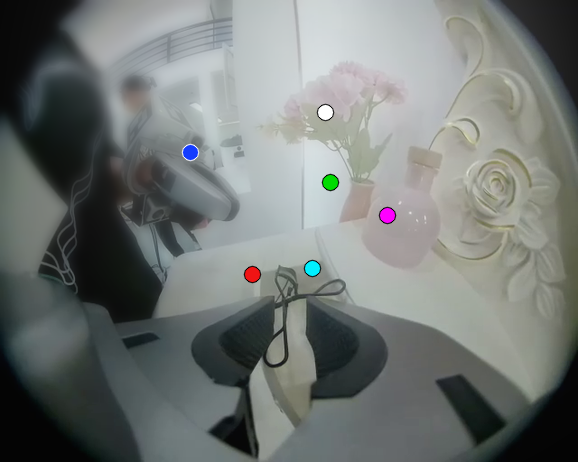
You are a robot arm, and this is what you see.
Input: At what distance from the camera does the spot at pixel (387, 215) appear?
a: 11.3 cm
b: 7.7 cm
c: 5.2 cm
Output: a
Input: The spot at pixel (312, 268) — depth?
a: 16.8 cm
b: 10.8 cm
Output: a
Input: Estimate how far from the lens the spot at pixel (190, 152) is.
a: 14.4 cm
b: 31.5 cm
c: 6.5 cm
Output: a
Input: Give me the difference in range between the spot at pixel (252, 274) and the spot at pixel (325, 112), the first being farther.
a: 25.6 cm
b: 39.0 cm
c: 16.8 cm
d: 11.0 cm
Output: d
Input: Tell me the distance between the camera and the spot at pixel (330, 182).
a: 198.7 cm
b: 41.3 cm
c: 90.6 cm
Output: b
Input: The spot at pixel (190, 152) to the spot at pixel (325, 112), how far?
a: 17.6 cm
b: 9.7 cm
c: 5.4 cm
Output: a
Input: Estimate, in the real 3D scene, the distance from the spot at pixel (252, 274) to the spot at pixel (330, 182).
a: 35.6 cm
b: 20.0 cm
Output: a
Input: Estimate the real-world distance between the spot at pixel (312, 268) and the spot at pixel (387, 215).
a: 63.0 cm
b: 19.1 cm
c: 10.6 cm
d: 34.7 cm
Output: c
